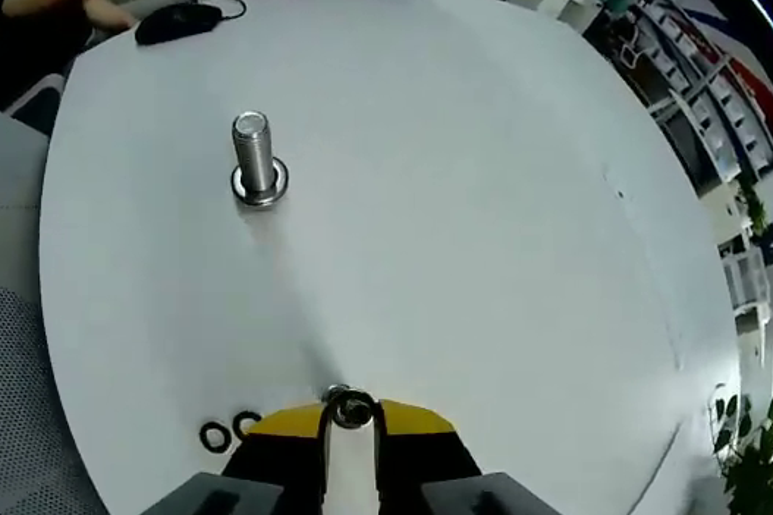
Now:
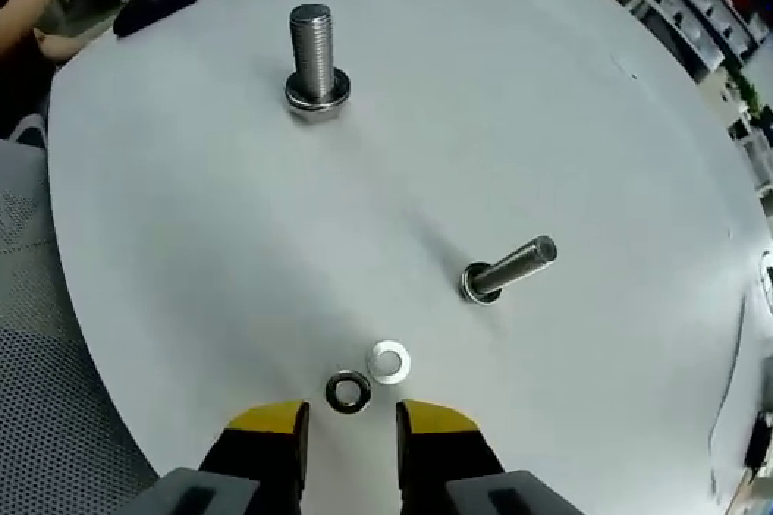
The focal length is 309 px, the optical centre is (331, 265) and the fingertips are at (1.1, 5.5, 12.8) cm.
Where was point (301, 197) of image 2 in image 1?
[220, 276]
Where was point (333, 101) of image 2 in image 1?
[269, 198]
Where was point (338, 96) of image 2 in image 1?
[274, 192]
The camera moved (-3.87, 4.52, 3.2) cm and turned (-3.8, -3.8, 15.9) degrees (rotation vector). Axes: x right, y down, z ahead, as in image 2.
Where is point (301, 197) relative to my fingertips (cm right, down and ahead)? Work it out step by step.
In image 1: (220, 276)
Lens distortion: small
Corrected for the turn = (220, 276) rotated by (3.8, 3.8, -15.9) degrees = (247, 282)
Disparity in y = 282 - 197 = 85 px
Pixels from centre = 282 - 265 = 17 px
Depth = (focal length * move down - pixels from centre * move ahead) / disparity = (309 * 4.52 - 17 * 3.2) / 85 = (1396.68 - 54.4) / 85 = 1342.28 / 85 = 15.8 cm
Right of the camera = (x - centre x) * depth / focal length = (301 - 331) * 15.8 / 309 = -1.5 cm
Down from the camera = (y - centre y) * depth / focal length = (197 - 265) * 15.8 / 309 = -3.5 cm
Offset = (right, down, depth) - fingertips = (-1.5, -3.5, 15.8) - (1.1, 5.5, 12.8) = (-2.6, -9.0, 3.0) cm
Would closing now pinch that exact spot? no
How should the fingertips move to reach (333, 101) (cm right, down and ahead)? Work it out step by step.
In image 1: (269, 198)
Lens distortion: too large to triangulate
Estimated depth ~ 15.0 cm
Right of the camera ~ 0.1 cm
Down from the camera ~ -8.8 cm
Offset = (right, down, depth) - fingertips = (0.1, -8.8, 15.0) - (1.1, 5.5, 12.8) = (-1.0, -14.3, 2.2) cm
Would closing now pinch that exact spot? no
